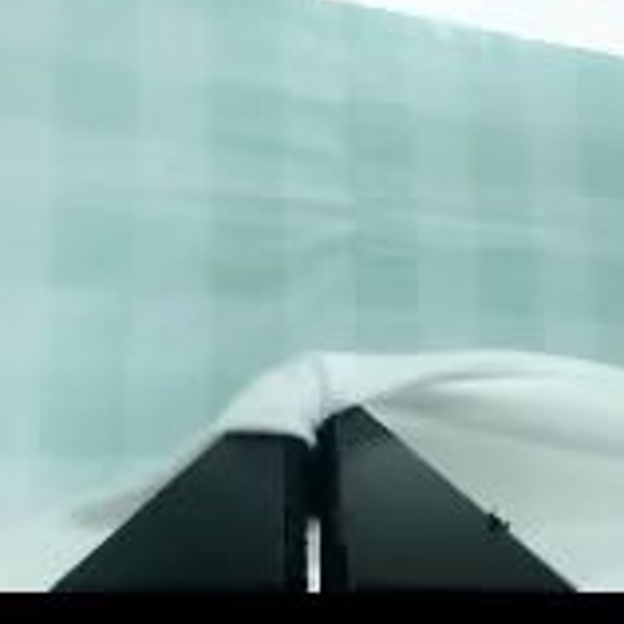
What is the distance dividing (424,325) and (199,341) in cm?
12.3

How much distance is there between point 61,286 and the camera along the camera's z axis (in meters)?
0.441

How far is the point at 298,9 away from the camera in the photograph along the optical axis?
0.518 meters

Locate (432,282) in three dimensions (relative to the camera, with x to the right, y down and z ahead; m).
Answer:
(0.065, -0.016, 0.513)

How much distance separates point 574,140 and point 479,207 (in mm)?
85

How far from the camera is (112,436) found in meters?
0.434

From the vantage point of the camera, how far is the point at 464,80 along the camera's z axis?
0.548m

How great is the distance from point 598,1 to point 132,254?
34.8 centimetres

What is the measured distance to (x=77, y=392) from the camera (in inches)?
17.05

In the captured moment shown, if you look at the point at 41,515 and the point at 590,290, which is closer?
the point at 41,515

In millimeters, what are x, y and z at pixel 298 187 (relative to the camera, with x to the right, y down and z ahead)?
(-7, -65, 497)

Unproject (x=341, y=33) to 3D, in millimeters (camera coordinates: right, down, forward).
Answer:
(17, -156, 525)

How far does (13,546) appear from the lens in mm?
410

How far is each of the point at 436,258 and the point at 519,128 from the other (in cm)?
10.4

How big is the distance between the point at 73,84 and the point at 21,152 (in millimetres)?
44

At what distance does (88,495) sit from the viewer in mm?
426

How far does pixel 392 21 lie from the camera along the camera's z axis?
0.539 m

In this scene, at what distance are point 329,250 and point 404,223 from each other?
1.91 inches

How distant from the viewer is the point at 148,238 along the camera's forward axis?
46.2 centimetres
